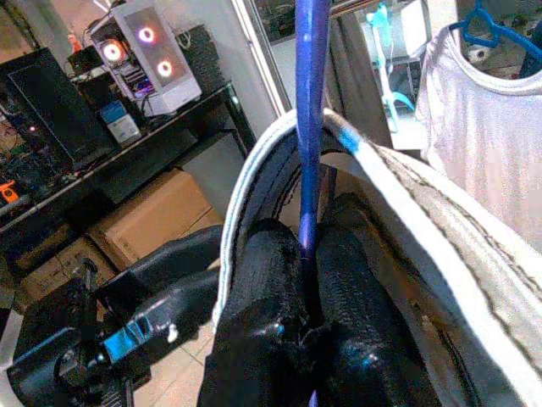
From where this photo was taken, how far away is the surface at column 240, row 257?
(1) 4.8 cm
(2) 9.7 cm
(2)
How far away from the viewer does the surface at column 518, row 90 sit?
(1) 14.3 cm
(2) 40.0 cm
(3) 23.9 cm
(2)
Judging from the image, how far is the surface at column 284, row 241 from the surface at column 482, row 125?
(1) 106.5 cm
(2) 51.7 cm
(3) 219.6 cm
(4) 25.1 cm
(2)
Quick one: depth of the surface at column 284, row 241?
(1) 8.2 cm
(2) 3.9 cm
(1)
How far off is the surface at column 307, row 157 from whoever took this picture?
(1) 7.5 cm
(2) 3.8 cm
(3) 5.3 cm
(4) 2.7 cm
(1)
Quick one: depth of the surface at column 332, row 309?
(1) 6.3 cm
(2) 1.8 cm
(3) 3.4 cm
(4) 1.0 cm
(1)
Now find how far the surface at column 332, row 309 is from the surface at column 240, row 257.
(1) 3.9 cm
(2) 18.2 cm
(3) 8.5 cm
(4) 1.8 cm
(1)
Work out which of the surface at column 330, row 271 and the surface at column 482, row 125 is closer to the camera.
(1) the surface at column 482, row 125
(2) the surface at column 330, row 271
(2)
